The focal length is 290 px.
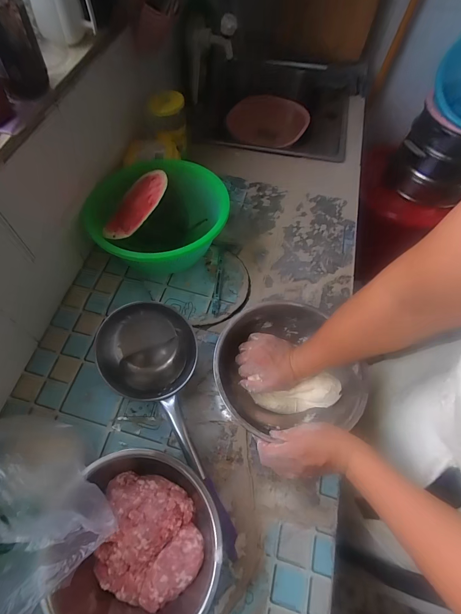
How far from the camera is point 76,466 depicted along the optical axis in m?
0.370

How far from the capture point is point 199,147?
828 mm

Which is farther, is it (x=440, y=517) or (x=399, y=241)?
(x=399, y=241)

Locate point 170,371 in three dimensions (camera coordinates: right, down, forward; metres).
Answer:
(-0.109, 0.116, 0.500)

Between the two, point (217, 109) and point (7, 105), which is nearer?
point (7, 105)

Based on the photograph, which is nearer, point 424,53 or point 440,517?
point 440,517

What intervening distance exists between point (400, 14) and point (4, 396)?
1463 mm

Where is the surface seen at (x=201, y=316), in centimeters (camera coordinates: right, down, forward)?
(-6.2, 2.2, 59.0)

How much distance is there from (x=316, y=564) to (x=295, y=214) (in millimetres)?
689

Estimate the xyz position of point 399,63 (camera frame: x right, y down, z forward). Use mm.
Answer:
(574, -840, 1165)

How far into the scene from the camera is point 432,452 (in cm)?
36.5

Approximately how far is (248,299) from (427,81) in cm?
123.5

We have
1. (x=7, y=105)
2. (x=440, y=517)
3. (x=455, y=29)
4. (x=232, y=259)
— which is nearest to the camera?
(x=440, y=517)

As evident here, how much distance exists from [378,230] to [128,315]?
1153 millimetres

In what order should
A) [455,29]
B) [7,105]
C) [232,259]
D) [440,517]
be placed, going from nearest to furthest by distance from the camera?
[440,517] → [7,105] → [232,259] → [455,29]

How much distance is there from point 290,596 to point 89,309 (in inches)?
22.64

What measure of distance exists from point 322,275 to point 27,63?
62.3 cm

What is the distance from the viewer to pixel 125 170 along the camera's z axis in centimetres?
66.5

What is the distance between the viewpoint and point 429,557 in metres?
0.279

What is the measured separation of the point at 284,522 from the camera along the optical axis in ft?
1.415

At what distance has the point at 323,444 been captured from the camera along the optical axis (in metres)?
0.383

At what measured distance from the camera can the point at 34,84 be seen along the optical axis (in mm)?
445

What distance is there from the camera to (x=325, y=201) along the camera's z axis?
2.576 ft
